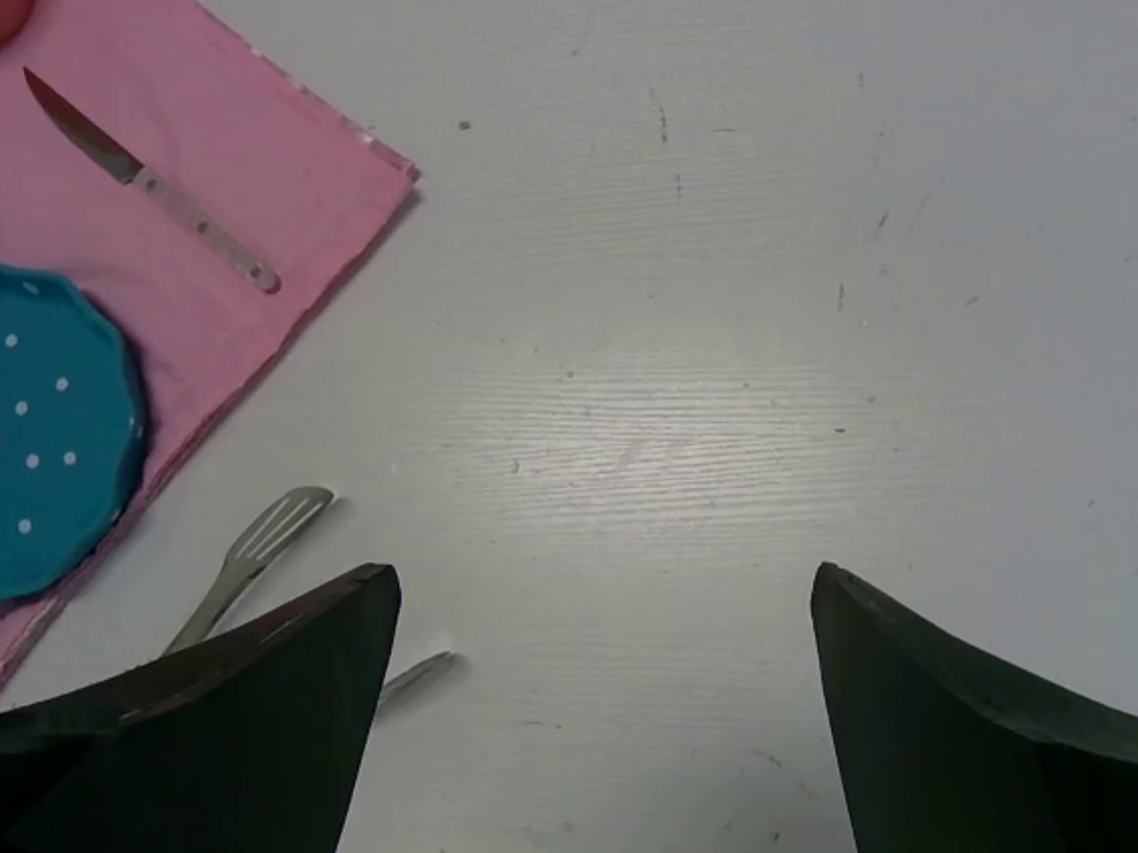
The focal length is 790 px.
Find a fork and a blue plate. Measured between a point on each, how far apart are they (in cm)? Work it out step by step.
Fork: at (293, 513), depth ~ 42.2 cm
Blue plate: at (67, 418), depth ~ 44.0 cm
Gap across the image ~ 14.6 cm
Depth gap = 44.0 - 42.2 = 1.8 cm
Distance = sqrt(gap across the image**2 + depth gap**2) = sqrt(14.6**2 + 1.8**2) = 14.7 cm
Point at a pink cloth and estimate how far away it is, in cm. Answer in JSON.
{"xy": [269, 160], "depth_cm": 44.8}
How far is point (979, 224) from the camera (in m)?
0.39
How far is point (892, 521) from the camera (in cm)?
37.9
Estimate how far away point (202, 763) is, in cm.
8.5
